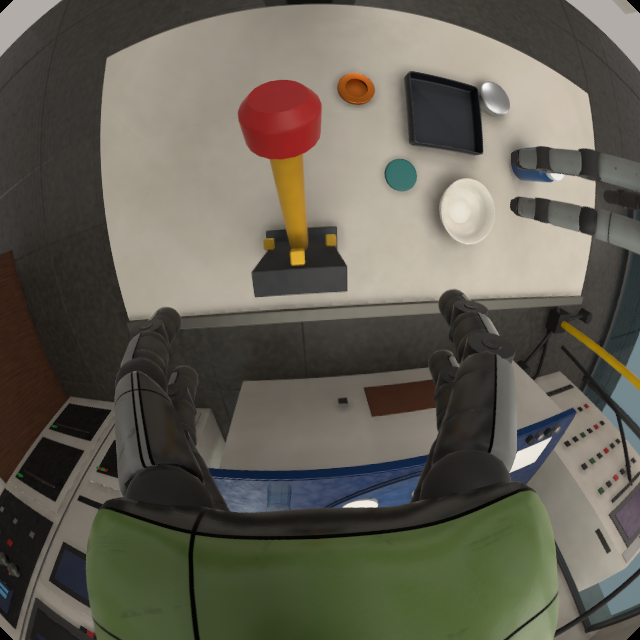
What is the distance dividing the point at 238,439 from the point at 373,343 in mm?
941

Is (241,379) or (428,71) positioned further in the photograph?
(241,379)

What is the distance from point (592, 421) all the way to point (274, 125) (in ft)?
8.74

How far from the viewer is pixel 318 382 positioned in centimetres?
157.2

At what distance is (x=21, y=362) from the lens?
1.21m

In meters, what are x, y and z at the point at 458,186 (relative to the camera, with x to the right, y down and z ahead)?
(0.313, -0.301, 0.495)

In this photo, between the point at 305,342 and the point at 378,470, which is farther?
the point at 305,342

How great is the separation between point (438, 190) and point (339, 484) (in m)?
1.08

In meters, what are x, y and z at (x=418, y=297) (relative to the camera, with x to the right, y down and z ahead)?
(0.243, -0.056, 0.628)

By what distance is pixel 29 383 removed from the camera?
49.88 inches

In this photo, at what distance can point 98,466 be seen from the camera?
1.13 meters

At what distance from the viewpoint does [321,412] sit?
1340 mm

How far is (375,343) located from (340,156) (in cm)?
124.1

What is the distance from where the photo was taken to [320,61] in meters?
0.38

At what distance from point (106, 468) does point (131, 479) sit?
6.367ft

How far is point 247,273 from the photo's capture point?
1.911 ft

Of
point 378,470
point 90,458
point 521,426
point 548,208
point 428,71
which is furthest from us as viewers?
point 90,458

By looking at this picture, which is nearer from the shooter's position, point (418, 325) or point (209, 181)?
point (209, 181)

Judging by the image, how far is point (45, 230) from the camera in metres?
1.10

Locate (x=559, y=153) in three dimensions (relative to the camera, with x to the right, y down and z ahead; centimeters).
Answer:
(15.0, -10.5, 9.5)

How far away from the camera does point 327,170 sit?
0.50 metres

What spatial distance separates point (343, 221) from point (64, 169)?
1912mm

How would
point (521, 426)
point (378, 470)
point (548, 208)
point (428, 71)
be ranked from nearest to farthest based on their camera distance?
1. point (548, 208)
2. point (428, 71)
3. point (378, 470)
4. point (521, 426)
